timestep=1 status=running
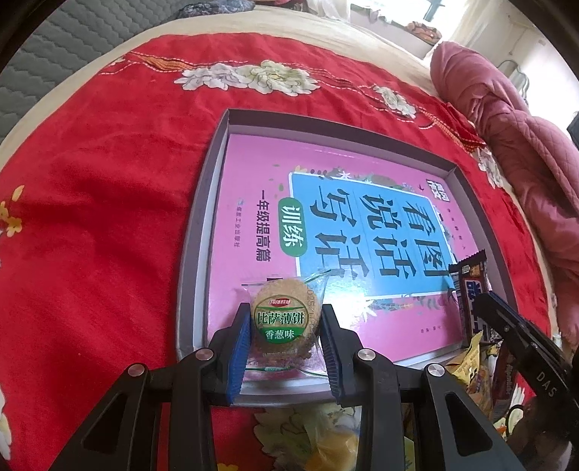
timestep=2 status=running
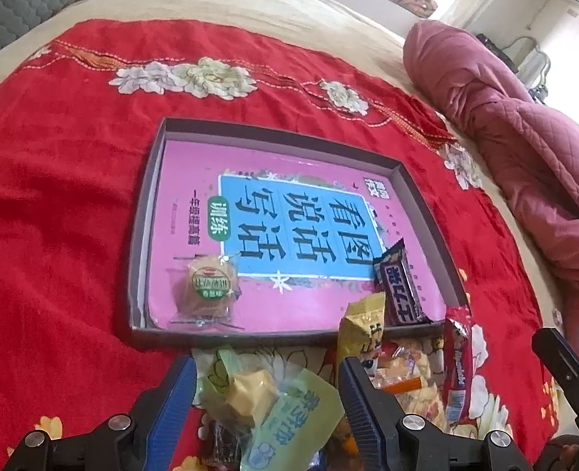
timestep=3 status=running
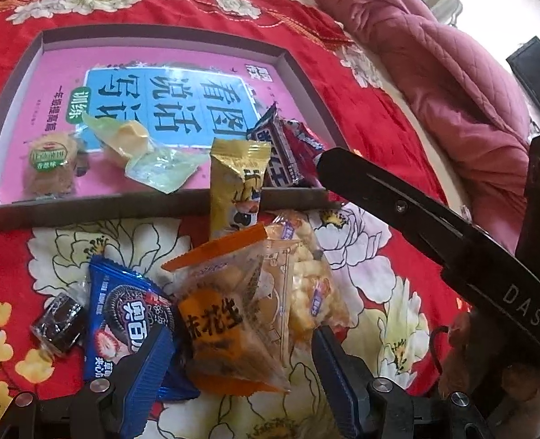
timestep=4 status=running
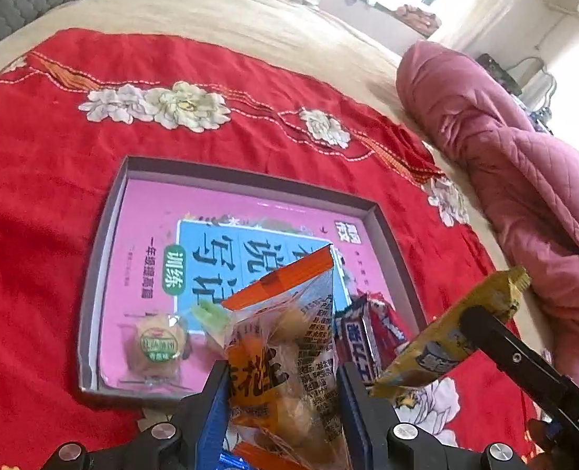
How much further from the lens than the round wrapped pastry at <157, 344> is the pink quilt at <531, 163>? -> Roughly 37.9cm.
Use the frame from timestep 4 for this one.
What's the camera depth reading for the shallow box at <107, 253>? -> Roughly 23.9cm.
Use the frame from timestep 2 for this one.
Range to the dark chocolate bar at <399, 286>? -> Roughly 25.5cm.
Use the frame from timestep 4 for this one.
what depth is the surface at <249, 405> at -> Roughly 9.2cm.
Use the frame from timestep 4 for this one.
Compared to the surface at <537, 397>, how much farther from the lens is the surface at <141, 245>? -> Roughly 15.0cm.
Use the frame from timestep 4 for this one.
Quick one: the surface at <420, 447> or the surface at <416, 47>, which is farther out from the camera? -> The surface at <416, 47>.
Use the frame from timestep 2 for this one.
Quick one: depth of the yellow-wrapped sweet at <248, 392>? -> Roughly 15.3cm.
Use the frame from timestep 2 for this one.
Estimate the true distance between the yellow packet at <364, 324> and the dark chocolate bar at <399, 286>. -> Roughly 9.0cm.
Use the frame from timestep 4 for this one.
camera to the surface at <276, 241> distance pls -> Roughly 32.7cm.
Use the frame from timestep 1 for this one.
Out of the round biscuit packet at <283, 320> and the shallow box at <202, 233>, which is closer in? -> The round biscuit packet.
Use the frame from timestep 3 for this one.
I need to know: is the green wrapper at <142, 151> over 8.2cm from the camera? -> Yes.
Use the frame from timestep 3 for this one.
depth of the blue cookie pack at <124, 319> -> Roughly 12.1cm.
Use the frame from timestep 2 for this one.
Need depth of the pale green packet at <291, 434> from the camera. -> Roughly 14.5cm.
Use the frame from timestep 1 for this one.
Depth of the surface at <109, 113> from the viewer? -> Roughly 18.8cm.
